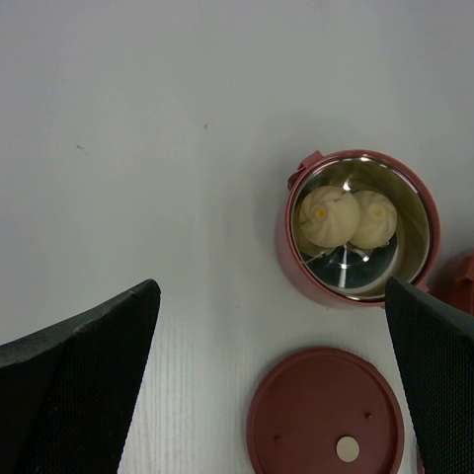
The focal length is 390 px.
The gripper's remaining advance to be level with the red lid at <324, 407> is 2.7 centimetres.
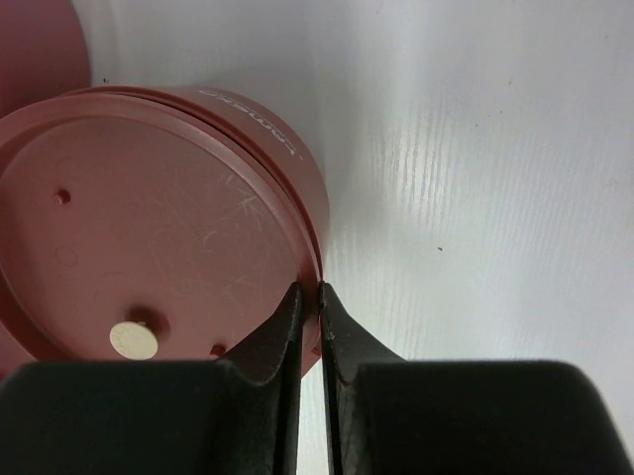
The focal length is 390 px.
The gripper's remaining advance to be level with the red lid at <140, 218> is 2.3 centimetres.
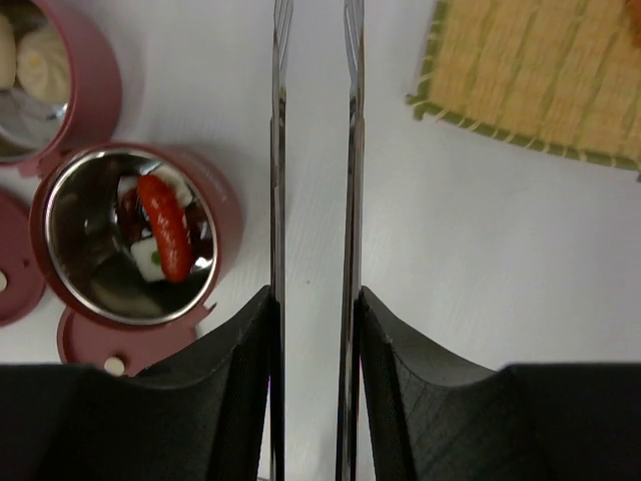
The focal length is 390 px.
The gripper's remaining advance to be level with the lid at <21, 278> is 14.6 centimetres.
